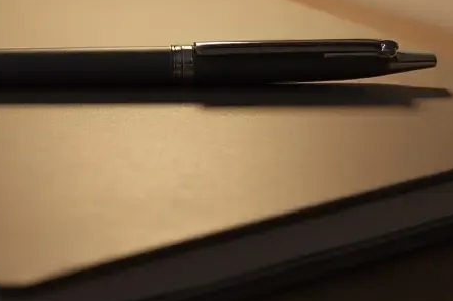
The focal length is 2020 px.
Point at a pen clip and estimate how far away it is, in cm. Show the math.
Position in the image: (301, 47)
Edge pixels: (195, 49), (397, 47)
Size in the image = √((397 − 195)² + (49 − 47)²) = 202 px
Physical size ≈ 4.7 cm
Distance from the camera = focal length × physical size / size in the image = 2020 × 4.7 / 202 = 47.0 cm
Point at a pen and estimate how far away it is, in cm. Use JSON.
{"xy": [157, 63], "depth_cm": 46.6}
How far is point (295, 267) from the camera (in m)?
0.417
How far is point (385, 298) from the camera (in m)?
0.414
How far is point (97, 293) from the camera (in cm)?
39.6
